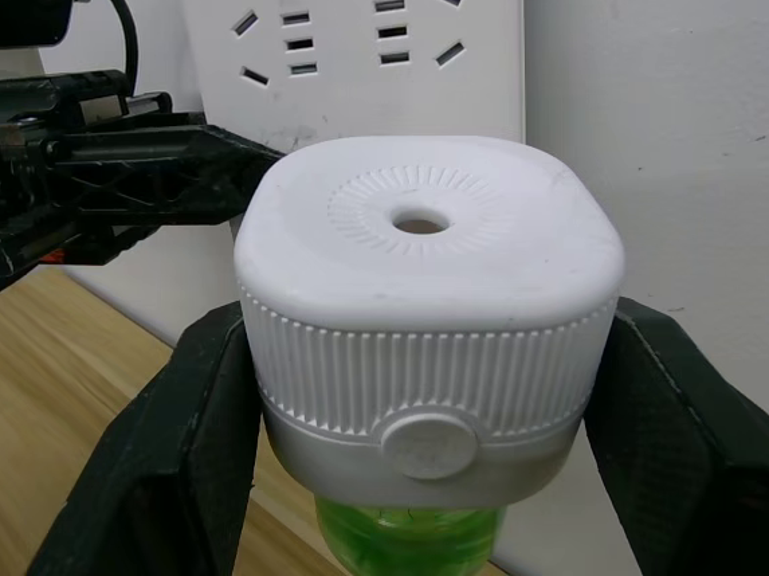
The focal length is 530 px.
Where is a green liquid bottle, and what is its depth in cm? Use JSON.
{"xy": [375, 541], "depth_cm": 9.3}
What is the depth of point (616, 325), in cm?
8.0
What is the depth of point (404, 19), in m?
0.13
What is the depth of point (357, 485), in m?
0.07
